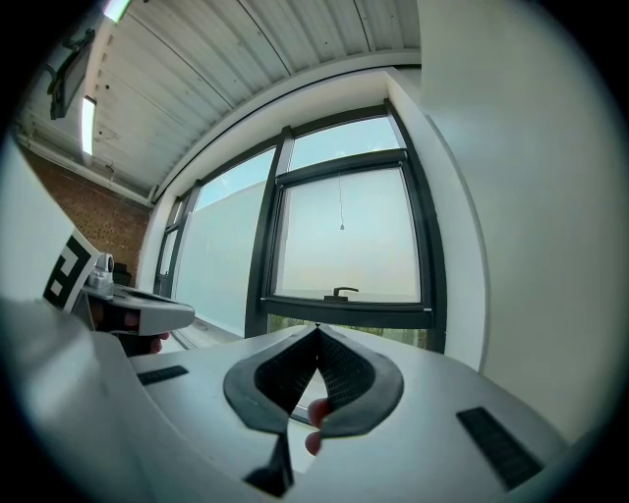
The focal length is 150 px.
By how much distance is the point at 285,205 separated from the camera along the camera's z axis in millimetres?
992

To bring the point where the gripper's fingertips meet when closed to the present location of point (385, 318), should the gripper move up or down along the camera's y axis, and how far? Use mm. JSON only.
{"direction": "down", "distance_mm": 236}

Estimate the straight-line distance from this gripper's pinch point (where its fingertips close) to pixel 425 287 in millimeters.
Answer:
616

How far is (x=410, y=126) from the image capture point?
606mm

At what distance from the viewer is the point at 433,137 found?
1.278ft

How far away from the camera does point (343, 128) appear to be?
104.8 cm

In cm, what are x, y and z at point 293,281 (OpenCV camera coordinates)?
(-13.9, 17.6, 84.0)

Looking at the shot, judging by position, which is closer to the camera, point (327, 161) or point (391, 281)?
point (391, 281)

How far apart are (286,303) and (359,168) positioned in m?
0.860

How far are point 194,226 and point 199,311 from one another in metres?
1.055

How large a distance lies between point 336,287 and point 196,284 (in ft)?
4.736

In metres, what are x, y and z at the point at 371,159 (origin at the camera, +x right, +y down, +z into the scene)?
(0.303, -0.517, 0.733)

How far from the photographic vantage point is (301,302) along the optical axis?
0.722m

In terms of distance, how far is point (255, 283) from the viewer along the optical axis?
0.799 metres

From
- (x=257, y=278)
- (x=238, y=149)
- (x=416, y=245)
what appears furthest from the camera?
(x=238, y=149)

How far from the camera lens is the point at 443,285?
1.528ft

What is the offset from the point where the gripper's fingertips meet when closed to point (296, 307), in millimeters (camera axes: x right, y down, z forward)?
(-100, 231, 614)

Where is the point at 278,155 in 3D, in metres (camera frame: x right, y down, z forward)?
(-0.305, -0.754, 1.032)

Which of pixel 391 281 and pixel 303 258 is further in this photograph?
pixel 303 258

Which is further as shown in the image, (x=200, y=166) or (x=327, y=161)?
(x=200, y=166)

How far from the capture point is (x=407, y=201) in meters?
0.696

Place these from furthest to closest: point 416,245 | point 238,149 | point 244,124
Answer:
point 238,149
point 244,124
point 416,245

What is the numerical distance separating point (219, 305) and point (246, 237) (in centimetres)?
60.1

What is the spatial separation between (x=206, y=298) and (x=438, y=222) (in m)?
1.729

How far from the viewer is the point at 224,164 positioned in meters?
1.561

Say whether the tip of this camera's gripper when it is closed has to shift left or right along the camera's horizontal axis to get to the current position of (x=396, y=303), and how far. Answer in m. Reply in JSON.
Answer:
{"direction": "right", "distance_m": 0.346}

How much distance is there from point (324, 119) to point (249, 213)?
1074 mm
